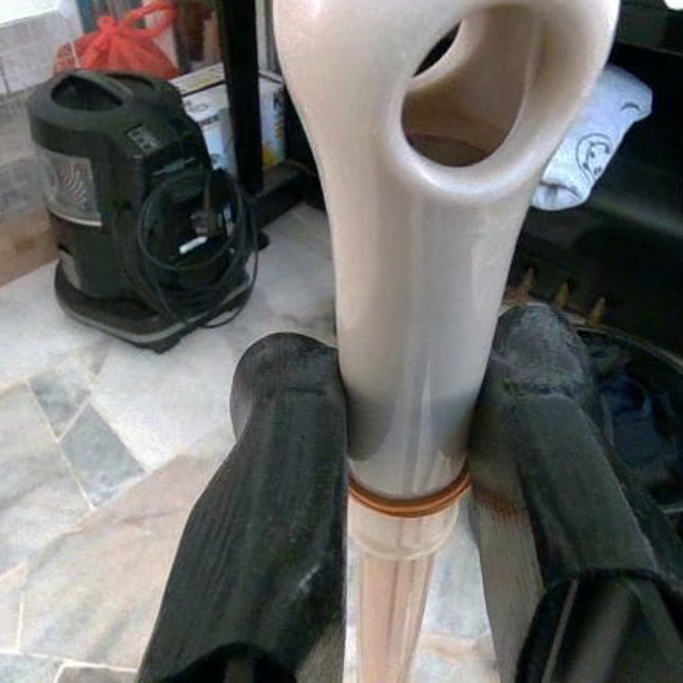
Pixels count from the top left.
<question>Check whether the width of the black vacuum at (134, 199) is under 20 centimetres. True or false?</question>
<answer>False.</answer>
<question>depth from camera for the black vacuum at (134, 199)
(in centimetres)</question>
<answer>95.2 centimetres.</answer>
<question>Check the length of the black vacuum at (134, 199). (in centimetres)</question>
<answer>46.3 centimetres.</answer>
